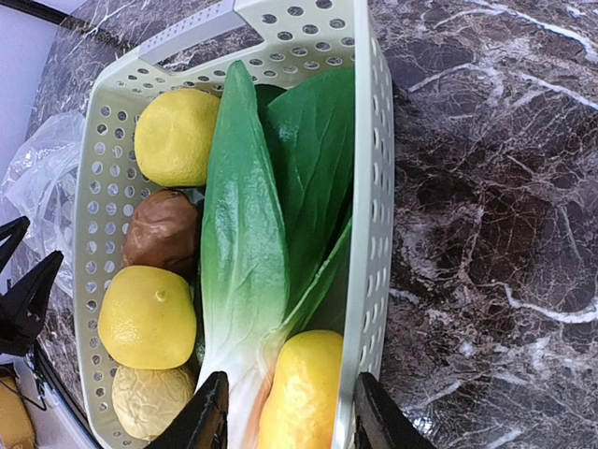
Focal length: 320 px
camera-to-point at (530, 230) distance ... 0.134 m
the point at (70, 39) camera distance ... 0.473 m
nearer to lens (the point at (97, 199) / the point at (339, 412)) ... The point at (339, 412)
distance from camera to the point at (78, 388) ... 0.380 m
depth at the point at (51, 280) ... 0.228 m
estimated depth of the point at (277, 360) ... 0.131 m
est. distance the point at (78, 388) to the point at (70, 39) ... 0.653 m
